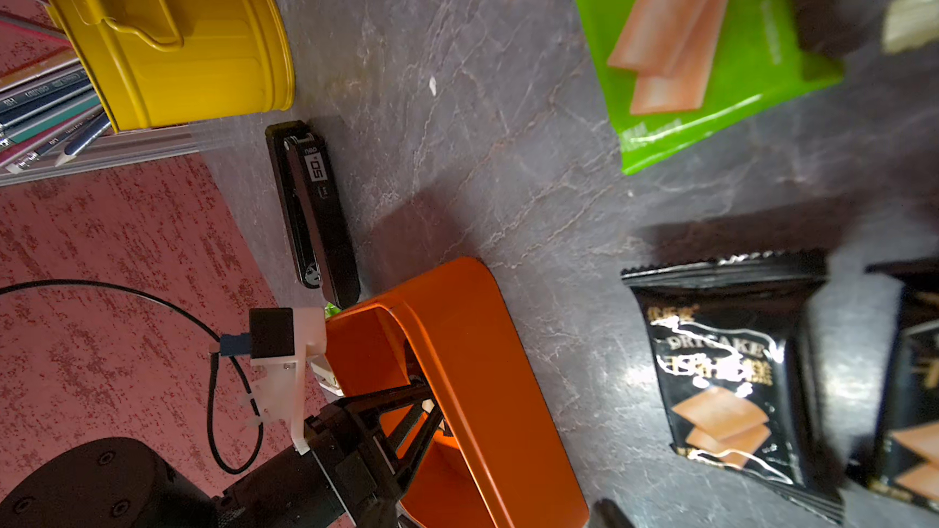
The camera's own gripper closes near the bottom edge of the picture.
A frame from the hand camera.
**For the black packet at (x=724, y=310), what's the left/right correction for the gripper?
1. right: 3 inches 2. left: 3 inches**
1.

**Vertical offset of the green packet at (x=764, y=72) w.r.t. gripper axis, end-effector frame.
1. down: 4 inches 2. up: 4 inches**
2.

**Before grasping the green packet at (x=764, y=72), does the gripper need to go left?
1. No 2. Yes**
1.

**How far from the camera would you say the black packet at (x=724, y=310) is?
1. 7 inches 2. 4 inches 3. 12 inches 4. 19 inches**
2.

